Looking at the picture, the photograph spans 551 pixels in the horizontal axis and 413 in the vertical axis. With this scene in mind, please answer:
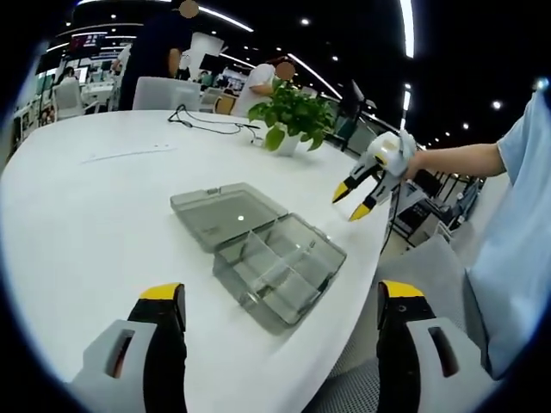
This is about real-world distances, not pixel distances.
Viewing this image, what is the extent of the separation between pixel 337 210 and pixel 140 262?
1.548ft

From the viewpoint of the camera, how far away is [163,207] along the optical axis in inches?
9.80

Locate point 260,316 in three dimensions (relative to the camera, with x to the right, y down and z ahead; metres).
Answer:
(-0.022, 0.126, 0.178)

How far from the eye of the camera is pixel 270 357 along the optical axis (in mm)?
139

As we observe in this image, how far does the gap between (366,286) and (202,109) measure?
299.3 cm

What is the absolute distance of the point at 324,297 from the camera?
23.4 cm

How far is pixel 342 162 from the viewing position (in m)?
1.23

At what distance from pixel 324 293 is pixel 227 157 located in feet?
1.46

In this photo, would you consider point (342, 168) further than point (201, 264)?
Yes

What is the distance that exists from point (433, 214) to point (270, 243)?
9.884 feet

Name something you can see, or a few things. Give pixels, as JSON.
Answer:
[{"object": "box", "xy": [284, 262]}]

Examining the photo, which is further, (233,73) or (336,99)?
(336,99)

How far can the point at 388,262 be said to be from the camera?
338 mm

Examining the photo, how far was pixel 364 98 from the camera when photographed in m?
1.70

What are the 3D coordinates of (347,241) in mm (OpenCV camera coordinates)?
(151, 80, 382)

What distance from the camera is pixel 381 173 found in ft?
1.04

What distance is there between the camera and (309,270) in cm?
26.7

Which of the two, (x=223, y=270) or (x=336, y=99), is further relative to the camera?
(x=336, y=99)
